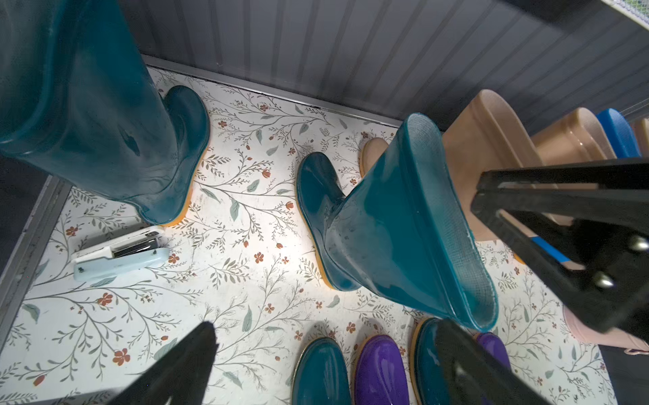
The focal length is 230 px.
Question: If you measured from the camera, how much farther would the point at <234, 313> be than the point at <152, 193>?
Answer: 8.1 centimetres

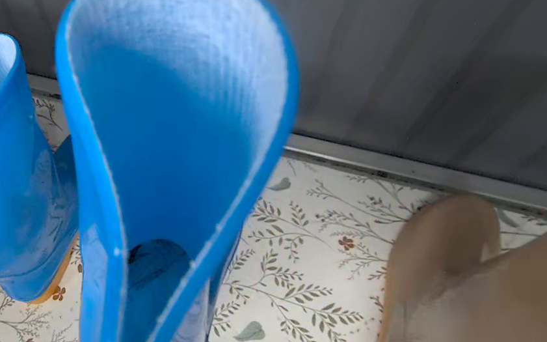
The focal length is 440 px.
Question: If you measured from the camera, how much farther would the point at <307, 290> be than the point at <263, 43>?
Answer: 42.9 centimetres

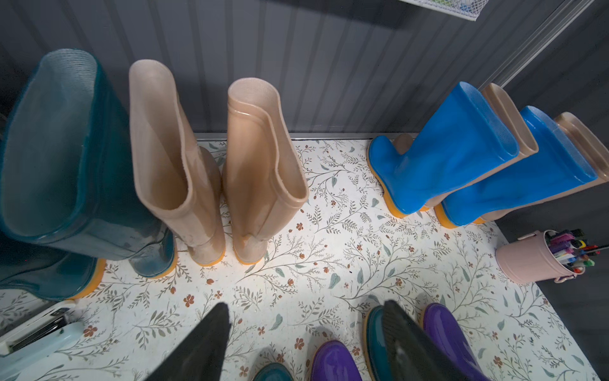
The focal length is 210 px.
Question: If you measured from the camera, how much farther would the point at <409, 217> be than the point at <114, 347>?
Answer: 25.9 centimetres

